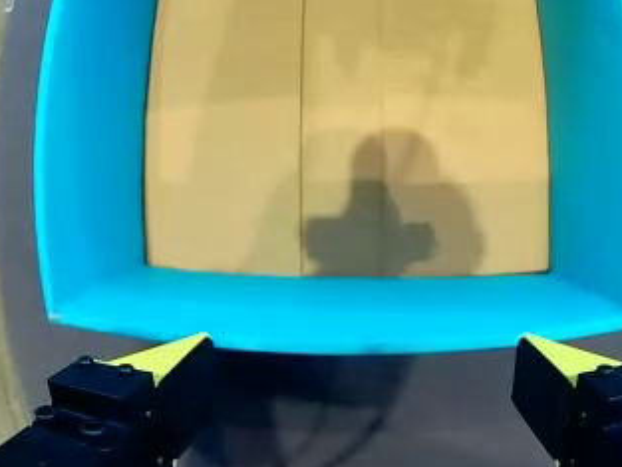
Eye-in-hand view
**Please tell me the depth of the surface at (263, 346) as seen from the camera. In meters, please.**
It's roughly 0.216 m from the lens.

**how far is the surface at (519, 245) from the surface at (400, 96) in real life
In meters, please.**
About 0.160 m apart.

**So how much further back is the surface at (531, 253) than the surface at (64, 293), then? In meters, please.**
It's 0.074 m farther away.

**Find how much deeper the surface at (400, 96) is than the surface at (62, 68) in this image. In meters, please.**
I'd say 0.089 m.

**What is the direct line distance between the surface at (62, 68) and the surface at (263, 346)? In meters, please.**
About 0.218 m apart.

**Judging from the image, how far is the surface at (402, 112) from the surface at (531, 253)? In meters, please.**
roughly 0.162 m

